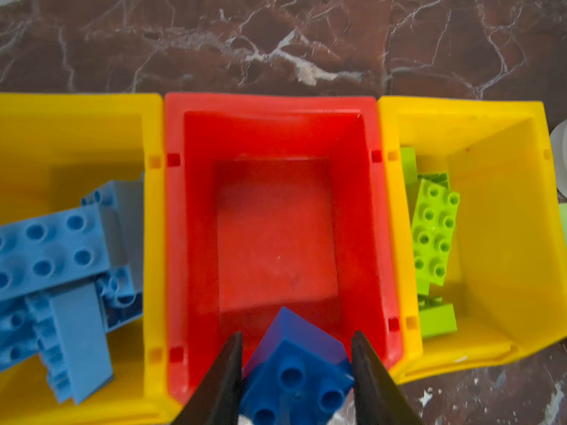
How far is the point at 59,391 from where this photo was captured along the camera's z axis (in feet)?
0.470

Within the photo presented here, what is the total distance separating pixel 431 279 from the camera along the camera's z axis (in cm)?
15.6

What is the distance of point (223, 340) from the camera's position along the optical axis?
0.190 meters

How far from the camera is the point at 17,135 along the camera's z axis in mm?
145

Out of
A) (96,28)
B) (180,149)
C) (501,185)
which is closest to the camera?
(180,149)

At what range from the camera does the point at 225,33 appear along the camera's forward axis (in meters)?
0.219

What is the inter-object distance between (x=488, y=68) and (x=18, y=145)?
0.403m

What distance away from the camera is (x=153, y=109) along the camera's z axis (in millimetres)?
129

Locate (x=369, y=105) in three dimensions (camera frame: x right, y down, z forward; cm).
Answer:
(5.1, -6.0, 13.9)

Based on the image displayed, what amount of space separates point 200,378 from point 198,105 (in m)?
0.136

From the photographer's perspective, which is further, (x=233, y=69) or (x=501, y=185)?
(x=233, y=69)

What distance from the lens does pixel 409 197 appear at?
16.9 cm

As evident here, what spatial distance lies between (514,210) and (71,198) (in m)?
0.333

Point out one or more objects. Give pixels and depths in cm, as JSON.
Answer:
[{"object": "red bin", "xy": [194, 220], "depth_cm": 13.7}, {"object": "dark blue square brick", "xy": [295, 367], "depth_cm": 7.7}]

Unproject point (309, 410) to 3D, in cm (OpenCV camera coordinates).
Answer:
(0.9, 6.3, 8.1)

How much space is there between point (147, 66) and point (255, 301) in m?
0.207

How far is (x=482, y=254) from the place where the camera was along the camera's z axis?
19.2 centimetres

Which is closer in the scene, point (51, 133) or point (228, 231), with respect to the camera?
point (51, 133)
